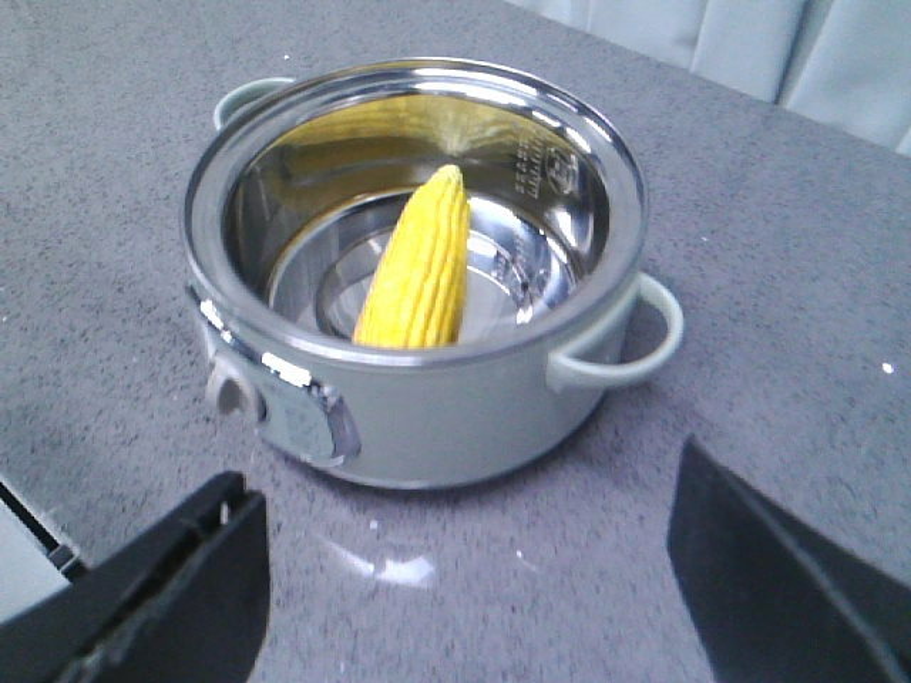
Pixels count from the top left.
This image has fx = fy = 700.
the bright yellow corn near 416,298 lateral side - Left
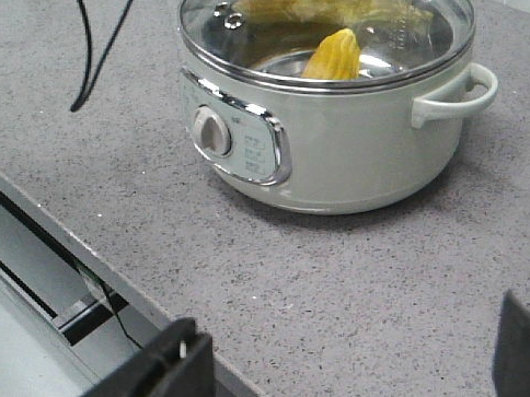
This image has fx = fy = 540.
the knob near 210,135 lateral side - Left
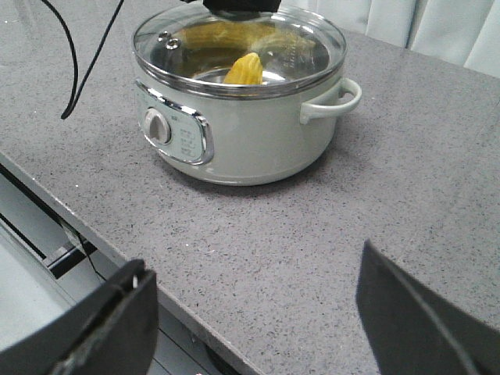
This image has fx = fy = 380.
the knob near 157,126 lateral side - Left
